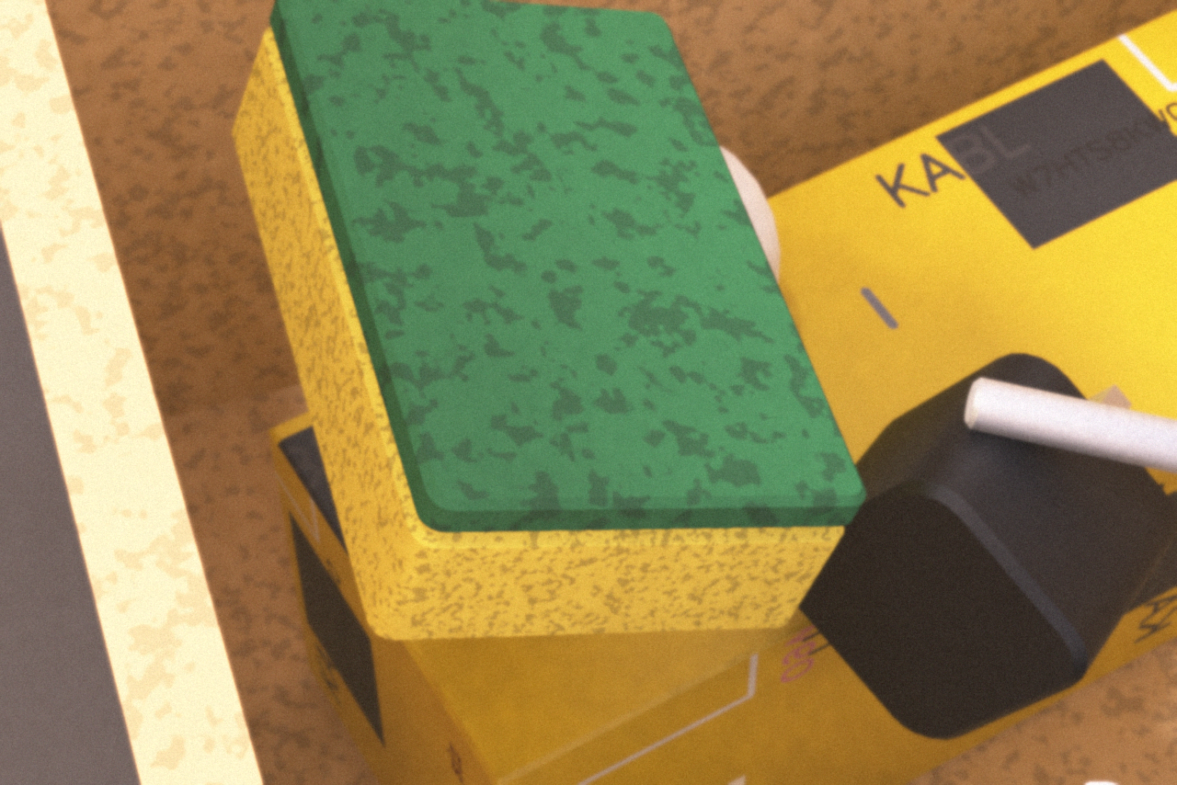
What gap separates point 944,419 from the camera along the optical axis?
0.38m

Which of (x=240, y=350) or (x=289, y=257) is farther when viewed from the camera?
(x=240, y=350)

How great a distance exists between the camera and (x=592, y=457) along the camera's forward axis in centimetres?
32.7

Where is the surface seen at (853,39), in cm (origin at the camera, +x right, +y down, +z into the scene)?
(4.8, -6.4, 49.9)

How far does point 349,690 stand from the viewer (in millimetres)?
465

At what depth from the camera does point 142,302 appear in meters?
0.50

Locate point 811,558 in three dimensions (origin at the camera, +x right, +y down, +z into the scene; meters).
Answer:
(0.028, 0.021, 0.345)

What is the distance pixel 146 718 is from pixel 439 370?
97 millimetres

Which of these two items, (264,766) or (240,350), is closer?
(264,766)

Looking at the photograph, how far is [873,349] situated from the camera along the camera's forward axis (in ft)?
1.44

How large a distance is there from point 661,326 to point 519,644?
0.08 m

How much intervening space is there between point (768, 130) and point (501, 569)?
0.662 feet

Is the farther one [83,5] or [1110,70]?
[1110,70]

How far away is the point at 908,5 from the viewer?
496 millimetres

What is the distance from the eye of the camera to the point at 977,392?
37.3cm

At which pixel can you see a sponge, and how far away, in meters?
(534,324), 0.339 meters

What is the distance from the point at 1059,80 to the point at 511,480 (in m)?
0.19

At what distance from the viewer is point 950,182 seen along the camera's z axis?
0.46 metres
